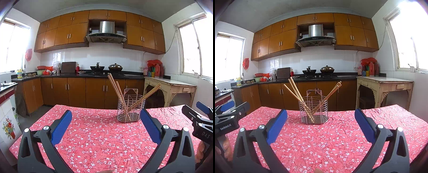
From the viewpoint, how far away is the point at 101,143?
0.245 m

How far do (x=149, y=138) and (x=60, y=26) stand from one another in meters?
2.376

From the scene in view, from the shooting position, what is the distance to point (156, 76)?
1.708m

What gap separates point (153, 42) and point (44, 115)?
7.358 ft

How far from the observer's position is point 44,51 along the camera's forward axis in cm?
167.6

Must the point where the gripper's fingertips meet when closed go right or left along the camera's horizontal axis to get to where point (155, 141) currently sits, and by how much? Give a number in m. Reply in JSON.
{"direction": "right", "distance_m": 0.052}

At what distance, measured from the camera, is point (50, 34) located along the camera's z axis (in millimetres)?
1384

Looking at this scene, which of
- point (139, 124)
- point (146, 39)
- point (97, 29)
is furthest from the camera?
point (97, 29)

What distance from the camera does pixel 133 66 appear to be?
77.74 inches

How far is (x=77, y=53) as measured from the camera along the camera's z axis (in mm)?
1868

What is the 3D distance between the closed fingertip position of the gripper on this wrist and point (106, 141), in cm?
21.4

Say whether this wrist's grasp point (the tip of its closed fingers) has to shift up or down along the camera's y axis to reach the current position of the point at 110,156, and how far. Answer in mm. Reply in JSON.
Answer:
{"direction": "down", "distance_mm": 187}

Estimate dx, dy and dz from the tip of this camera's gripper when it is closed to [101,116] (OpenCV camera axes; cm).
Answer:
(-2.6, 13.2, 30.5)

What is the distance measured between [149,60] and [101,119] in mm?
2155

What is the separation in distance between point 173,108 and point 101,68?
1.410 m

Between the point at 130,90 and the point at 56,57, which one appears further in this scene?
the point at 56,57

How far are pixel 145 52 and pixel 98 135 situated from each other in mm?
2255

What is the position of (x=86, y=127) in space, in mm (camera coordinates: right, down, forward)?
(-91, 188, 332)

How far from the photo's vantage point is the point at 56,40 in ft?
4.706

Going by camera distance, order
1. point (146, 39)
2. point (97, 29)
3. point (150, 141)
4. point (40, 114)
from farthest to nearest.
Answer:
point (97, 29), point (146, 39), point (40, 114), point (150, 141)

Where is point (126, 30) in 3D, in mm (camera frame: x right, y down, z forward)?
(443, -1286, 1507)

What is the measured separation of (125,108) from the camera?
0.385 m

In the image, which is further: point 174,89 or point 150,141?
point 174,89

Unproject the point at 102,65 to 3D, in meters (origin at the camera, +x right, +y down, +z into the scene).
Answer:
(-0.098, -0.523, 1.944)

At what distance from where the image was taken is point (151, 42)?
4.968ft

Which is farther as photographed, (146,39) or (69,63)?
(69,63)

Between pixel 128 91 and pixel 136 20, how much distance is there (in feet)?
5.614
